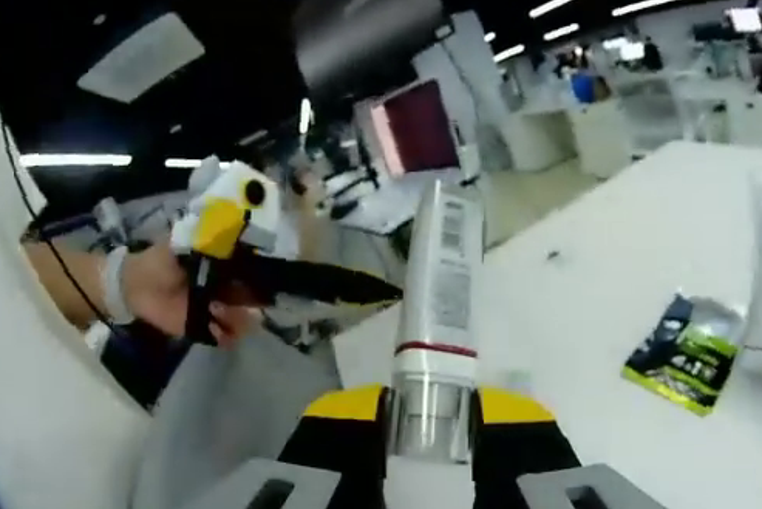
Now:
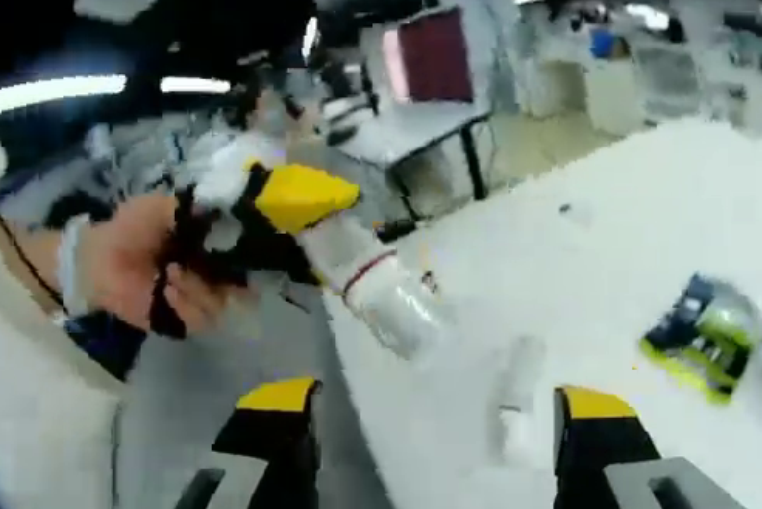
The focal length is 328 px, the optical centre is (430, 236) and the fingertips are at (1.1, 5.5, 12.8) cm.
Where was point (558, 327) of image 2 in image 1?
[546, 362]
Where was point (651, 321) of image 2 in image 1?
[632, 346]
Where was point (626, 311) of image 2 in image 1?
[609, 338]
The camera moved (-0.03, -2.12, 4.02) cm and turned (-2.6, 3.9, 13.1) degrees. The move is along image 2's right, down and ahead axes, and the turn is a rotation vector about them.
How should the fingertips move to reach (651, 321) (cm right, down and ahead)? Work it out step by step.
In image 1: (632, 346)
Lens distortion: too large to triangulate
Depth ≈ 26.1 cm
Right of the camera ≈ 21.7 cm
Down from the camera ≈ 8.2 cm
Offset = (right, down, depth) − fingertips = (21.7, 8.2, 26.1) − (1.1, 5.5, 12.8) = (20.6, 2.7, 13.3) cm
Between the fingers? no
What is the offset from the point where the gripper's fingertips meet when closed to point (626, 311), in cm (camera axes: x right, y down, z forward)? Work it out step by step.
In image 1: (609, 338)
Lens distortion: too large to triangulate
Depth ≈ 29.0 cm
Right of the camera ≈ 20.3 cm
Down from the camera ≈ 7.8 cm
Offset = (right, down, depth) − fingertips = (20.3, 7.8, 29.0) − (1.1, 5.5, 12.8) = (19.2, 2.3, 16.2) cm
Between the fingers? no
